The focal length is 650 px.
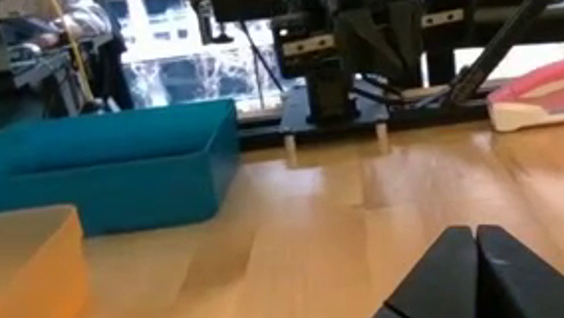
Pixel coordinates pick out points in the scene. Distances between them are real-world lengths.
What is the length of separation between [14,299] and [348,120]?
434 mm

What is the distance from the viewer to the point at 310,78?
75.3 cm

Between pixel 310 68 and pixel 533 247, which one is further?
pixel 310 68

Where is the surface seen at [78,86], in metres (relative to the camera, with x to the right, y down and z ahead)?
(-0.724, -0.268, 2.548)

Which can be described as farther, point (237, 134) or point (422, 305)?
point (237, 134)

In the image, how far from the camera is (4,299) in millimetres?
406

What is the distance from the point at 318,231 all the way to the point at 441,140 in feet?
0.76

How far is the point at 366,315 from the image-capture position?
0.42 metres

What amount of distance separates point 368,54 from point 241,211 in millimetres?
191

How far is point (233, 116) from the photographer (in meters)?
0.72

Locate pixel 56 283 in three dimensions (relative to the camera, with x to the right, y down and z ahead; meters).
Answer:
(-0.146, 0.083, 0.468)

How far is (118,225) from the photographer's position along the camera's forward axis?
2.024 feet

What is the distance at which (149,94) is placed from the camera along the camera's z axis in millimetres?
3243

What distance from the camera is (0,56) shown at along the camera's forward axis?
6.928 ft

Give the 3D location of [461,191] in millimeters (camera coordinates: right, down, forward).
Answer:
(164, 30, 570)

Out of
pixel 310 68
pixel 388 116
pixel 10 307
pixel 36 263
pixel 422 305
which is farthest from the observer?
pixel 388 116

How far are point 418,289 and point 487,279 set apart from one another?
0.036ft

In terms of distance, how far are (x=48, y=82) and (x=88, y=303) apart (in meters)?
1.95

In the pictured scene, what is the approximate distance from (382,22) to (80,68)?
6.911ft

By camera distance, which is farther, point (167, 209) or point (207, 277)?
point (167, 209)

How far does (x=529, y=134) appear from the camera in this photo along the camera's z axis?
676 millimetres

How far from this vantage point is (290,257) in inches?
20.41

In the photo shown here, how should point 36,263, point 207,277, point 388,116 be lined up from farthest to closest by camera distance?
point 388,116 → point 207,277 → point 36,263
